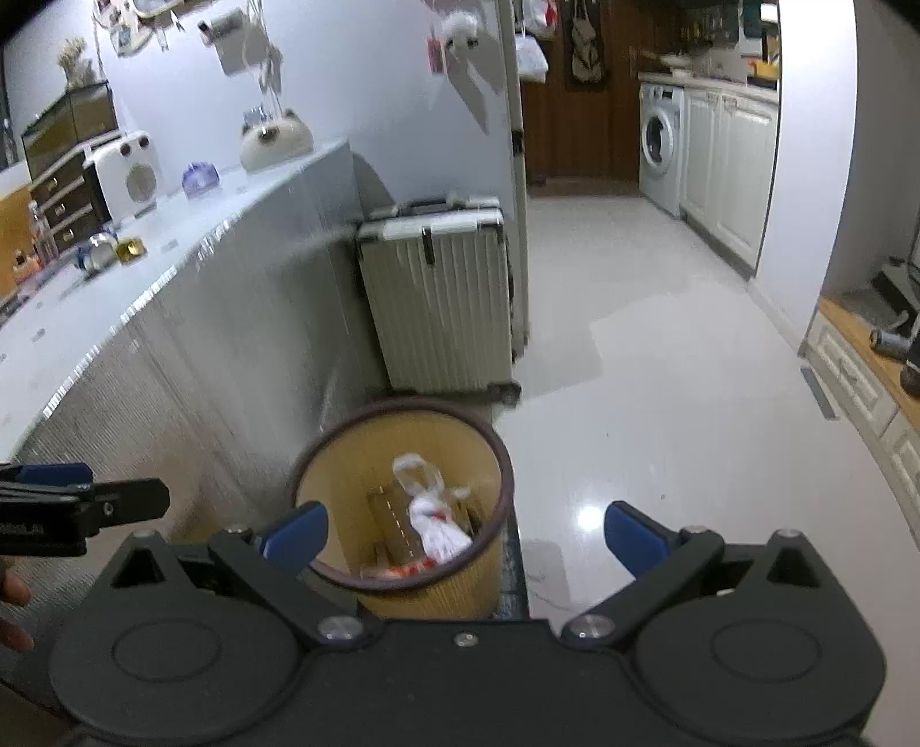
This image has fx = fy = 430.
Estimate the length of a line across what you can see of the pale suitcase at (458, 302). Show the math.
True span ≈ 33.9 cm
Opposite edges: (372, 311), (510, 298)
Span in the image = √((510 - 372)² + (311 - 298)²) = 139 px
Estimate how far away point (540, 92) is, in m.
2.374
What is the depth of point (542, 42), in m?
2.099
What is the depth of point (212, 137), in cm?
87.2
